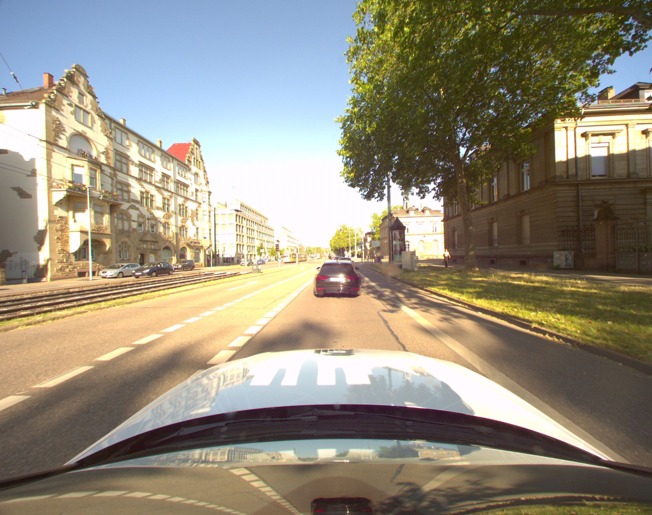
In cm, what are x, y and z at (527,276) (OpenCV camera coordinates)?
(926, 94, 1149)

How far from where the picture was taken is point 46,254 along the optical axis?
72.9 feet

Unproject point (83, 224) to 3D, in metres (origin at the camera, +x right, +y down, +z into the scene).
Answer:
(-24.89, -3.17, 24.58)

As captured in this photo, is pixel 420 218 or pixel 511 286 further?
pixel 420 218

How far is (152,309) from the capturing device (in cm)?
729

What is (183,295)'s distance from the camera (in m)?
9.98

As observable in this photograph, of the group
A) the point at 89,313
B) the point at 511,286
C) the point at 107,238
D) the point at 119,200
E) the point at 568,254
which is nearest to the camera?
the point at 89,313

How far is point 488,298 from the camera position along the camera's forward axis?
7.55 metres

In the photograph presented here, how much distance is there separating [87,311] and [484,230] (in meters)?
26.7

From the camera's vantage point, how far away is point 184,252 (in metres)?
43.4

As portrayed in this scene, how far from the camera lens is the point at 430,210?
5803 centimetres

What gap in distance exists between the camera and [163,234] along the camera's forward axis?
125 ft

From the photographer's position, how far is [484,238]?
2269 centimetres

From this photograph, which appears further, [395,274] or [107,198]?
[107,198]

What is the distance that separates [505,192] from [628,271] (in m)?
9.91

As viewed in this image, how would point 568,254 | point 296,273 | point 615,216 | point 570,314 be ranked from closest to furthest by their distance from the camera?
point 570,314
point 615,216
point 568,254
point 296,273

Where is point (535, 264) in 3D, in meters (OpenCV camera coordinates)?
(14.22, 0.58, 16.89)

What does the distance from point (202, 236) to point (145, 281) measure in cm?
3159

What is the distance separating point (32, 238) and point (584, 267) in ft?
139

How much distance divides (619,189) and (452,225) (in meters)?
14.1

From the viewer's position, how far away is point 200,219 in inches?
1883

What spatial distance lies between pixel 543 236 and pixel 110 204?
4039cm

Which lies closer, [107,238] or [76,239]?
[76,239]
